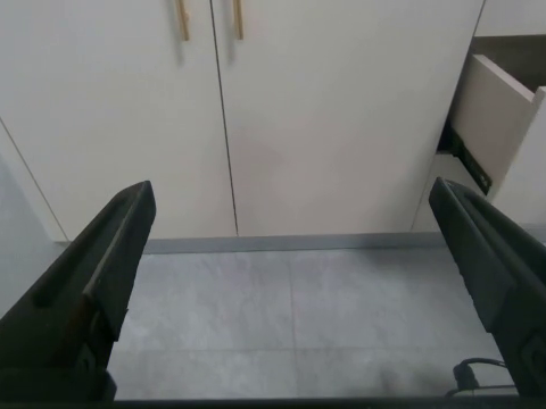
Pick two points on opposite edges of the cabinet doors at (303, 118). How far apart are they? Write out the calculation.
Physical size ~ 40.7 cm
Endpoints: (225, 118), (444, 118)
Apparent size = 444 - 225 = 219 px
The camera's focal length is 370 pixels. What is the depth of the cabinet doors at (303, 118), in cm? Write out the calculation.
Depth = focal length * physical size / apparent size = 370 * 40.7 / 219 = 68.8 cm
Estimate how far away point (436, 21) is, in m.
0.565
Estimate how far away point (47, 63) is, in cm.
58.6
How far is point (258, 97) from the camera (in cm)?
64.2
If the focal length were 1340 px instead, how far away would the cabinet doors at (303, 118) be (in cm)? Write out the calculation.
Depth = focal length * physical size / apparent size = 1340 * 40.7 / 219 = 249.0 cm
